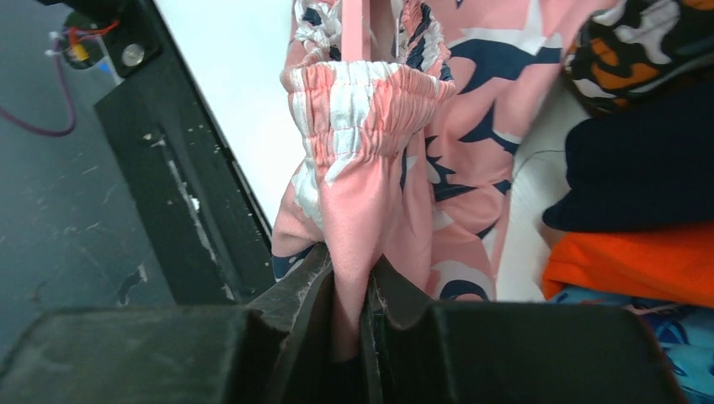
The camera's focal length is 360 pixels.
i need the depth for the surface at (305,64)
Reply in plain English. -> I'd estimate 0.118 m.
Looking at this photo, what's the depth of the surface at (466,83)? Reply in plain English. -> Depth: 0.324 m.
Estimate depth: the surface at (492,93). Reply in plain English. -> Maybe 0.317 m.
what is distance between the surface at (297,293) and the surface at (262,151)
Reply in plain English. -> Around 0.338 m.
